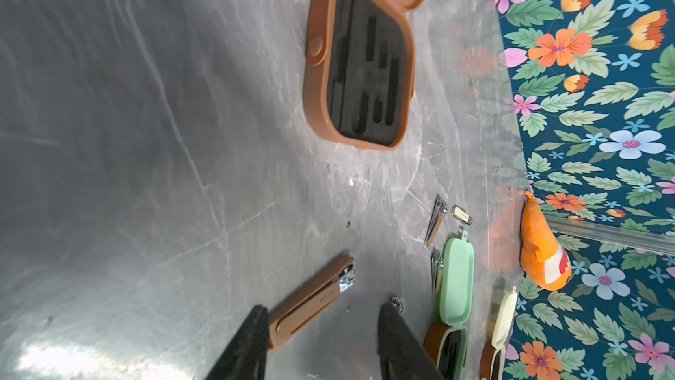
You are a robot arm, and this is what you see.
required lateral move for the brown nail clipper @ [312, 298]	Left.
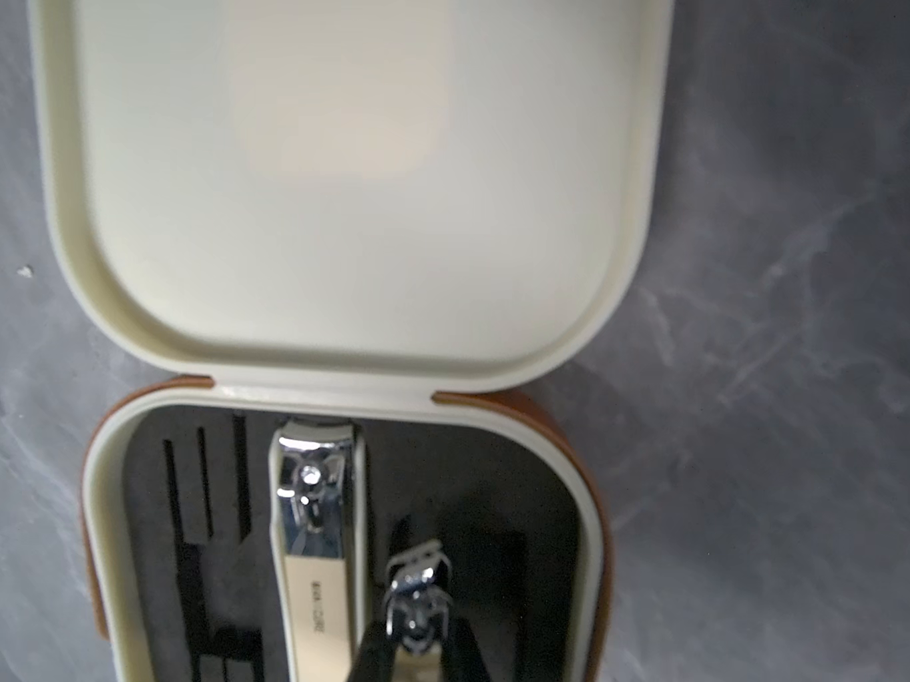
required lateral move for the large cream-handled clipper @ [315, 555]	Left.
